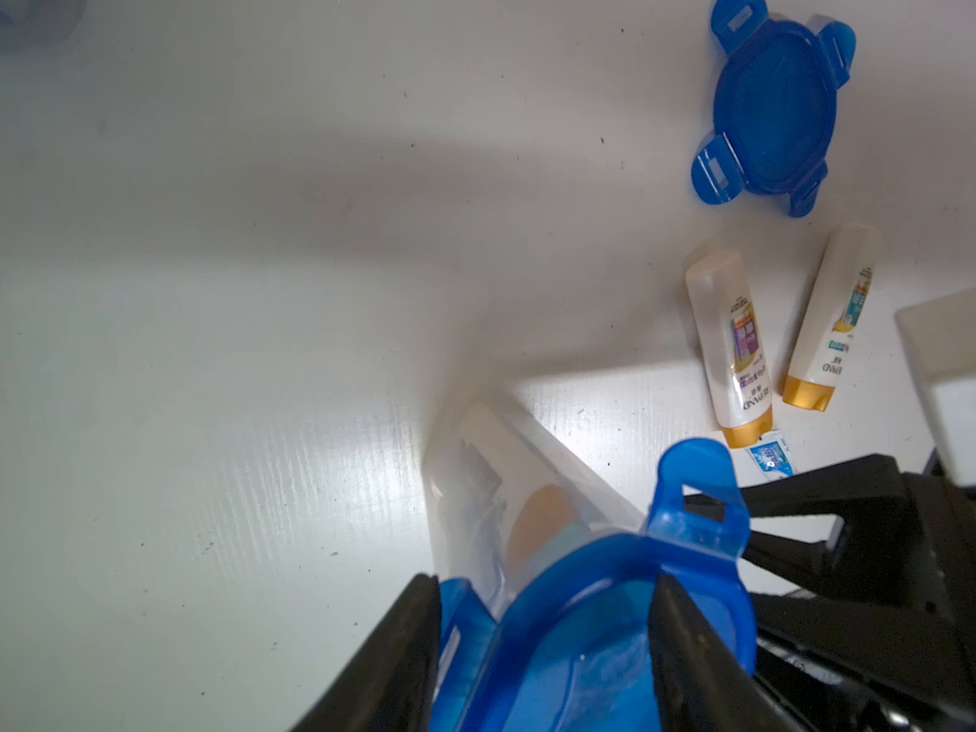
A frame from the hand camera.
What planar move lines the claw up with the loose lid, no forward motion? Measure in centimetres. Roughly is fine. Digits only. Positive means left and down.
-13, -11
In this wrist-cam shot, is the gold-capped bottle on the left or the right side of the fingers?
right
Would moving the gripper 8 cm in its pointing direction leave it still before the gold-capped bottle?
yes
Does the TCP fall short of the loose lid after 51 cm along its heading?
no
